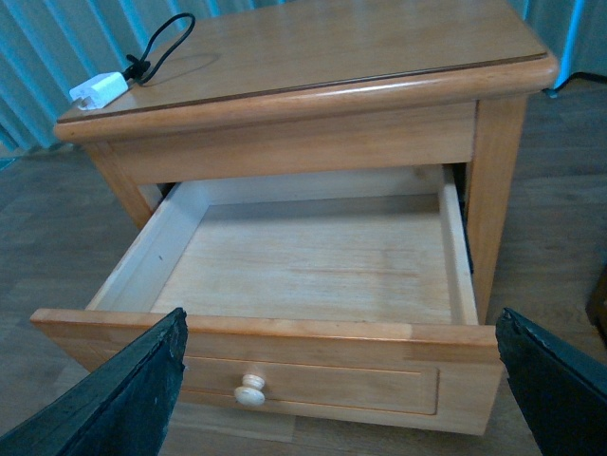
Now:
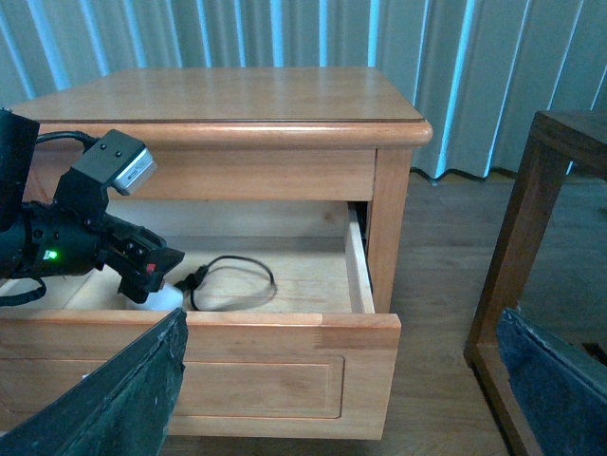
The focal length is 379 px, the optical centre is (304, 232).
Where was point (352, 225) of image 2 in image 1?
[447, 189]
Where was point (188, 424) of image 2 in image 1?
[281, 406]
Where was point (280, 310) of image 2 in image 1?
[368, 286]
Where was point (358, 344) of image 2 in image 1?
[454, 358]
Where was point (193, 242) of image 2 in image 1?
[274, 209]
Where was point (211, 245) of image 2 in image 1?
[292, 211]
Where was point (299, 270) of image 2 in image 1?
[387, 237]
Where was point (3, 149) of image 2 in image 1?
moved
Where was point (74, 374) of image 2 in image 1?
hidden
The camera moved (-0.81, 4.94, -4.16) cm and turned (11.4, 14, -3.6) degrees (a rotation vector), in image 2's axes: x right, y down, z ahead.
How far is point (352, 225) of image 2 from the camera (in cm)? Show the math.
Match in image 1: (447, 189)
Lens distortion: small
Without the rotation = (447, 189) rotated by (-11.4, -14, 3.6) degrees = (348, 271)
Parallax in y = 271 − 225 = 46 px
Pixels from centre = 271 − 232 = 39 px
Depth = (focal length × move down − pixels from centre × move ahead) ÷ parallax = (379 × 4.94 − 39 × (-4.16)) ÷ 46 = (1872.26 − (-162.24)) ÷ 46 = 2034.5 ÷ 46 = 44.2 cm
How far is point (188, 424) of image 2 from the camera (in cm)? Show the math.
Match in image 1: (281, 406)
Lens distortion: small
Without the rotation = (281, 406) rotated by (-11.4, -14, 3.6) degrees = (159, 516)
Parallax in y = 516 − 424 = 92 px
Pixels from centre = 516 − 232 = 284 px
Depth = (focal length × move down − pixels from centre × move ahead) ÷ parallax = (379 × 4.94 − 284 × (-4.16)) ÷ 92 = (1872.26 − (-1181.44)) ÷ 92 = 3053.7 ÷ 92 = 33.2 cm
